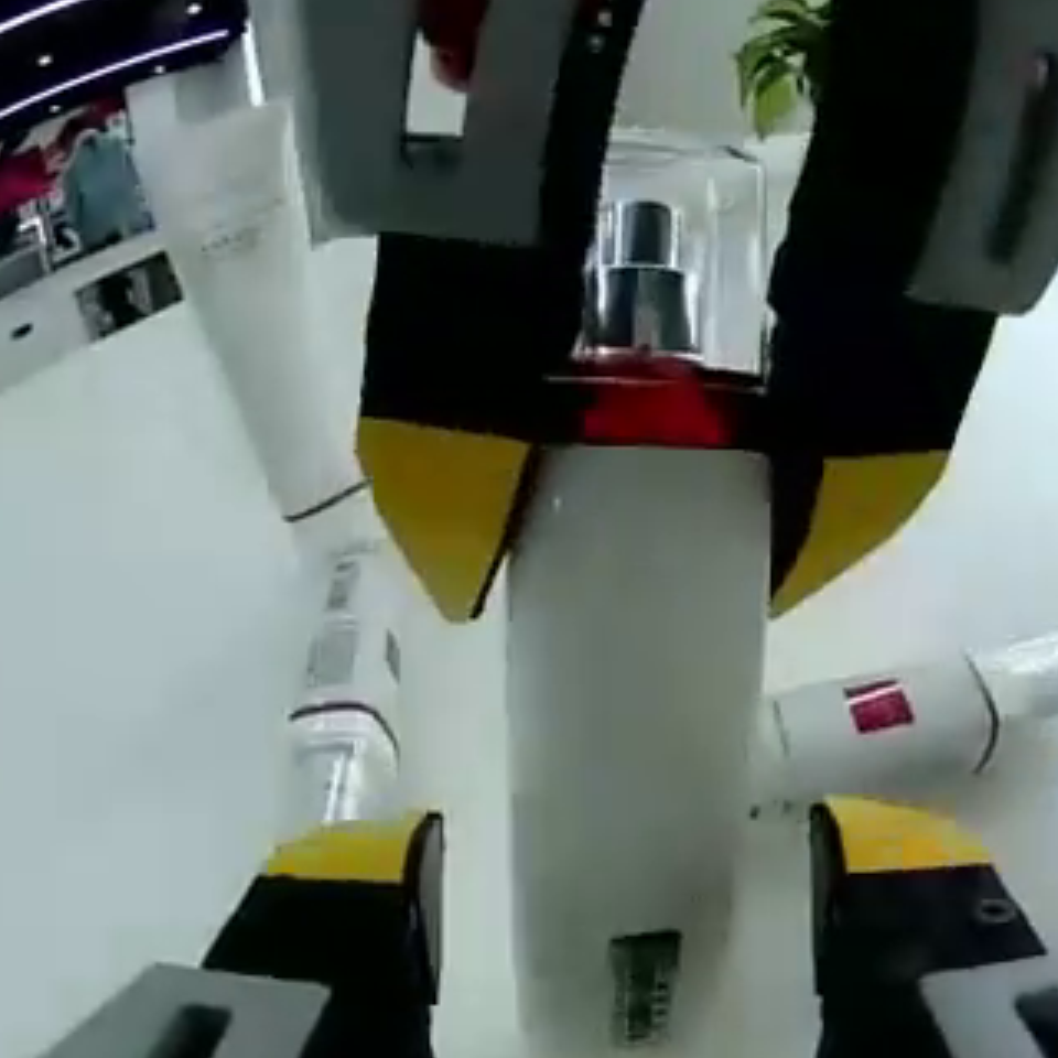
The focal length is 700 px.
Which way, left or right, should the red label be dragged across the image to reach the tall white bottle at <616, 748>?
left
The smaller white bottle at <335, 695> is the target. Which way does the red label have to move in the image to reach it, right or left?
left
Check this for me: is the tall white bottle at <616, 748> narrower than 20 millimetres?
no
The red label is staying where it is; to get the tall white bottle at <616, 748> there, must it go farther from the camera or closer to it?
farther
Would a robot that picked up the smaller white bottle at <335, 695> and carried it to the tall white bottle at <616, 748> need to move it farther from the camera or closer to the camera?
closer
